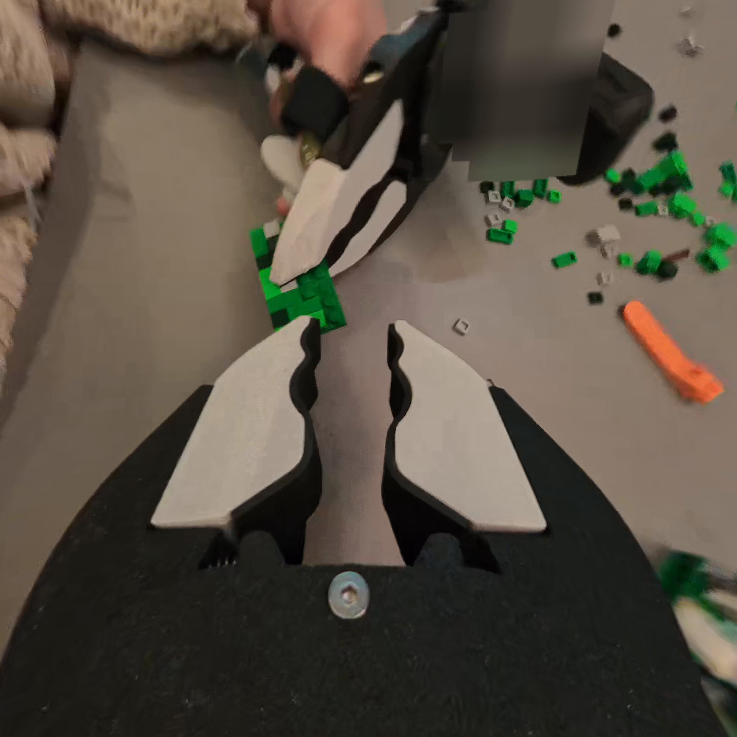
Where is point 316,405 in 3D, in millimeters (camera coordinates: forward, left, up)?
(192, 29, -19)

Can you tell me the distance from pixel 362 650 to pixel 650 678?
0.122 feet

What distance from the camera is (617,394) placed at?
22.6cm

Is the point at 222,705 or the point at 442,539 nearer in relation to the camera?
the point at 222,705

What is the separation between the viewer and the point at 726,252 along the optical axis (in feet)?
0.872

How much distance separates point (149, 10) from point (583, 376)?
0.333 meters

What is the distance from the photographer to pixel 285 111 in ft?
0.472

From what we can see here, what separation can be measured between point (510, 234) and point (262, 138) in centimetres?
17.3

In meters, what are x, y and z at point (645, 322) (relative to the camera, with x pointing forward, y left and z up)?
(0.233, -0.175, 0.030)

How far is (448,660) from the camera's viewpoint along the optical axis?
0.151 ft

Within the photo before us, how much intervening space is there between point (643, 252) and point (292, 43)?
0.261 meters

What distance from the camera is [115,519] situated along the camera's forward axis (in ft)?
0.202

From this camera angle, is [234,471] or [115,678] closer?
[115,678]

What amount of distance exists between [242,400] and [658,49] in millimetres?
447

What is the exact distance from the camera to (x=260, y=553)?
5.8 centimetres

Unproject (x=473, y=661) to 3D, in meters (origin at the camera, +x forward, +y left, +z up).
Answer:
(0.046, -0.013, -0.036)

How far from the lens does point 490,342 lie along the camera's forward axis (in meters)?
0.218

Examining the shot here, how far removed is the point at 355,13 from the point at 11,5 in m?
0.168

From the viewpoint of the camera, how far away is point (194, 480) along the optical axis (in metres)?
0.069

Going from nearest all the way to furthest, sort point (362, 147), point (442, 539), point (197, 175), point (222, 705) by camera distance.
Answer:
1. point (222, 705)
2. point (442, 539)
3. point (362, 147)
4. point (197, 175)

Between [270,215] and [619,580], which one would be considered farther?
[270,215]

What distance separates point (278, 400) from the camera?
0.288ft

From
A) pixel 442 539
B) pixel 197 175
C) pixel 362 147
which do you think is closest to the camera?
pixel 442 539
